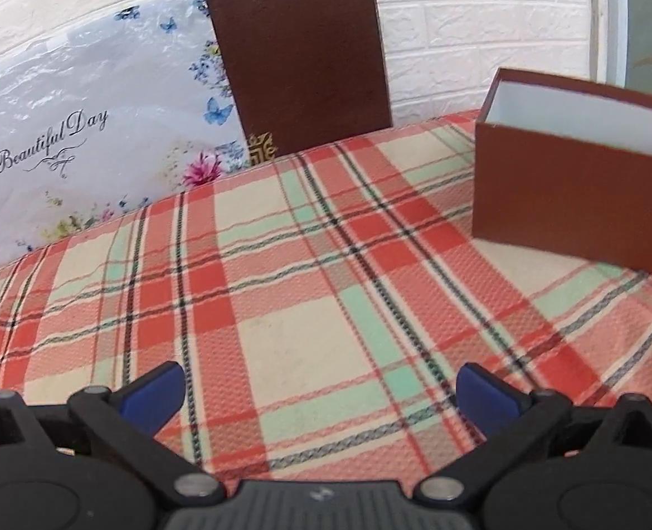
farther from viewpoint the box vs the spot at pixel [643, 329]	The box.
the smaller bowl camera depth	Can't see any smaller bowl.
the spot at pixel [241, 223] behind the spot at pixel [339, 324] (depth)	11.4 cm.
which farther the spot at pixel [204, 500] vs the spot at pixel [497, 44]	The spot at pixel [497, 44].
